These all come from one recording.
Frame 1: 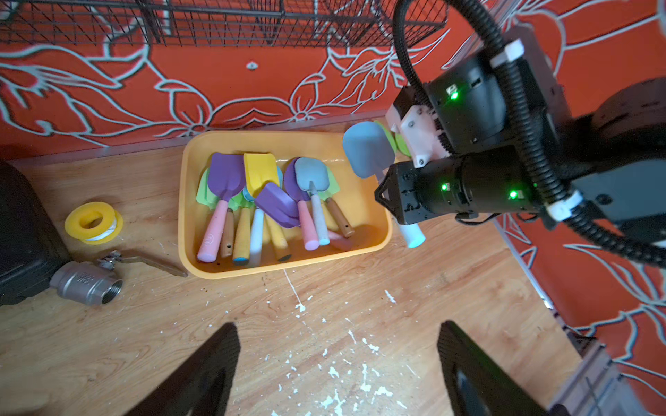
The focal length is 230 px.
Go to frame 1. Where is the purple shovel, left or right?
left
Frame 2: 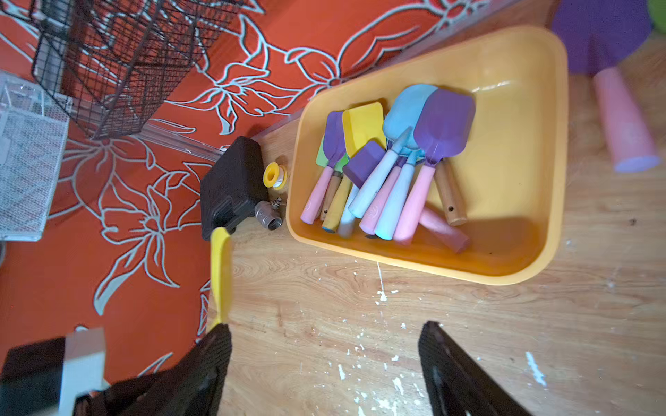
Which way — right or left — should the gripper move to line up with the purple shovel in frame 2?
right
